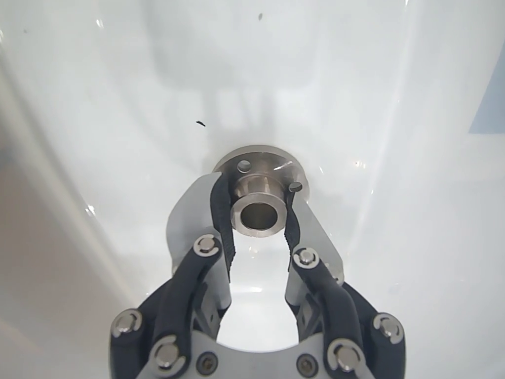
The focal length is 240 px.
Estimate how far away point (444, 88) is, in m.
0.104
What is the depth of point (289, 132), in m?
0.117
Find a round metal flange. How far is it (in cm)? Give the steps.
Position in the image: (261, 173)
Edges: (250, 146), (279, 231)
Apparent span = sqrt((279 - 250)^2 + (231 - 146)^2) = 90 px
True span ≈ 4.8 cm
Depth = focal length * true span / apparent span = 240 * 4.8 / 90 = 12.8 cm
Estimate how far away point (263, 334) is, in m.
0.247
